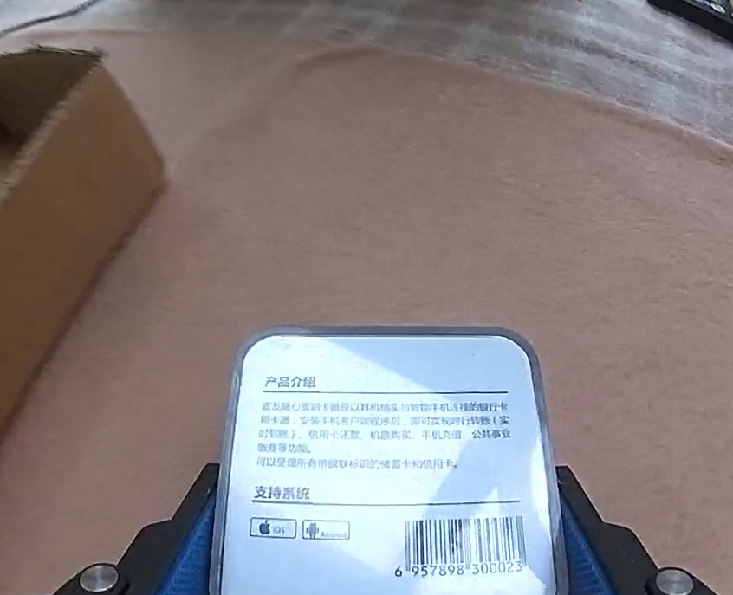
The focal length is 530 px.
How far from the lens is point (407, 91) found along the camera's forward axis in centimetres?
22.0

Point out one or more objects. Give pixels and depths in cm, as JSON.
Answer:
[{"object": "case", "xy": [390, 481], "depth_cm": 9.7}]

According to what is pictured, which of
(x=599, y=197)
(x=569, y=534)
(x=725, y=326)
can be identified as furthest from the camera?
(x=599, y=197)

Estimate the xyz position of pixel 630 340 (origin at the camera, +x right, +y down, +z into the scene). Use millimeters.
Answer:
(82, 13, 152)

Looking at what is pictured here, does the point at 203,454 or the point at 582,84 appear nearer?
the point at 203,454

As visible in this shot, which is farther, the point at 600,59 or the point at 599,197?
the point at 600,59

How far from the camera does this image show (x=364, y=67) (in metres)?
0.233

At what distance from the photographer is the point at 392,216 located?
7.38 inches

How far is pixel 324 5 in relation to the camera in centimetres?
27.4

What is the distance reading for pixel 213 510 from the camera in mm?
96

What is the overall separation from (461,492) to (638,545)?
35mm

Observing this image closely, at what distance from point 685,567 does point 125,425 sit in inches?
7.08

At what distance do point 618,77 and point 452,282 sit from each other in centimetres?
13.8

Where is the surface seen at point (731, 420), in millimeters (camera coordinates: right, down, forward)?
(112, 36, 133)

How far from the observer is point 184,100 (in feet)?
0.800

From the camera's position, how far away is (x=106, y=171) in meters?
0.176

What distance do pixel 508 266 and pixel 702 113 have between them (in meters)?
0.131

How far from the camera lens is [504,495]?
0.095 m
